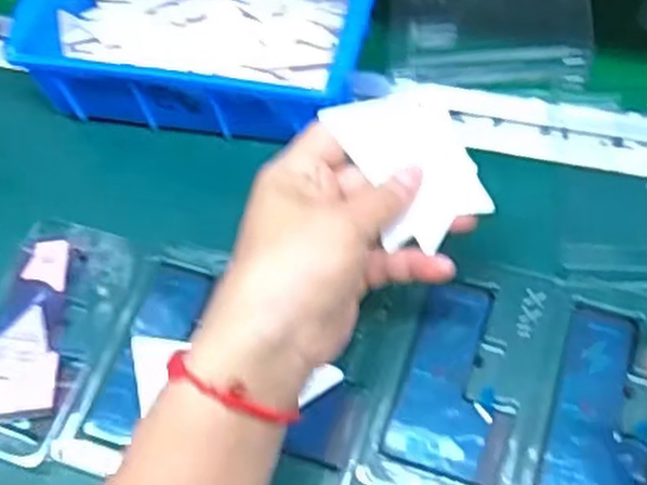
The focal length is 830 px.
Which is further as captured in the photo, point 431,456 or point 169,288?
point 169,288

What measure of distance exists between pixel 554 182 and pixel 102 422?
275 mm

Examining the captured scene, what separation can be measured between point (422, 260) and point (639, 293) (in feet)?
0.43

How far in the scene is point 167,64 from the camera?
0.51 m

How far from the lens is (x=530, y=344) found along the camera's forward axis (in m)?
0.43

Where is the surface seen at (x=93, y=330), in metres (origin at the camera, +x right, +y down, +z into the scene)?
(-0.124, 0.046, 0.481)

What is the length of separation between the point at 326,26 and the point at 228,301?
0.735ft

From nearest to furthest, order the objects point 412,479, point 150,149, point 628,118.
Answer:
point 412,479
point 628,118
point 150,149

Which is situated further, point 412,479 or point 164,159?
point 164,159

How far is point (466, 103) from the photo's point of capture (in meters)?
0.51

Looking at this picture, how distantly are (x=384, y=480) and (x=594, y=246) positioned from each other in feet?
0.54

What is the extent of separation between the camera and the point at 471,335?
0.44 metres

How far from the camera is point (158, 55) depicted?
515 mm

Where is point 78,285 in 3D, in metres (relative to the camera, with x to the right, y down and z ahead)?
(-0.135, 0.022, 0.491)

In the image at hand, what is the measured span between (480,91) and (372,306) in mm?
154

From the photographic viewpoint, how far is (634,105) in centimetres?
48.4

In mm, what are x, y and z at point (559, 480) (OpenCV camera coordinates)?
(116, 114, 408)

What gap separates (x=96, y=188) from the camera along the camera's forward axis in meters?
0.55

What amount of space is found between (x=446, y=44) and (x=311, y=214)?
0.751ft

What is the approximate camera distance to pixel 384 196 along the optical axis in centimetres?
37.3

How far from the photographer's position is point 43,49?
20.01 inches

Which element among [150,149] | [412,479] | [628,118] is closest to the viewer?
[412,479]

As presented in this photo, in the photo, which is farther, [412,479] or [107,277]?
[107,277]
